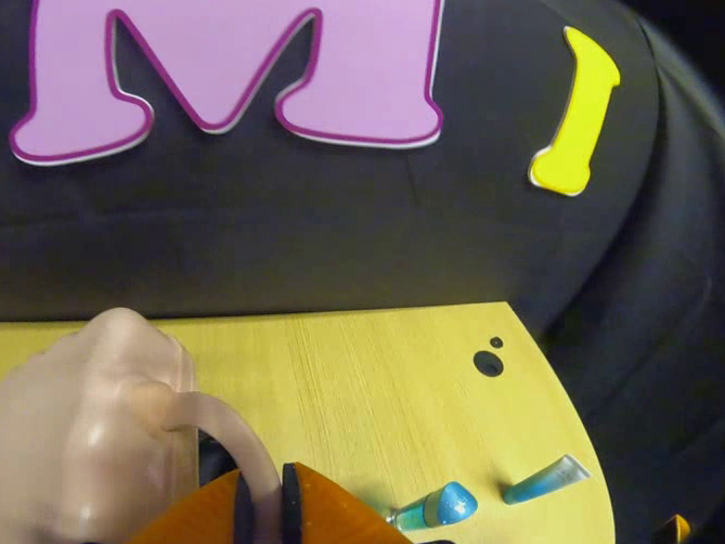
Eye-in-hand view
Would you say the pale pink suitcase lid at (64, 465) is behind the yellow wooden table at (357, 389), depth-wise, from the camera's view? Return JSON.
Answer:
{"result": false}
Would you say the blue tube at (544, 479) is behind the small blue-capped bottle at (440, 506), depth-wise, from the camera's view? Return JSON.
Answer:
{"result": true}
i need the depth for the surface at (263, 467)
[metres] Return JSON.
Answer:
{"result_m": 0.105}
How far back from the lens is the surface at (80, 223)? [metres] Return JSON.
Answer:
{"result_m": 0.249}
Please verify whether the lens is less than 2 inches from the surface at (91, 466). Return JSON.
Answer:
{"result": false}
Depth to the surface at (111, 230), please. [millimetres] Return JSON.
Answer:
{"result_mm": 271}
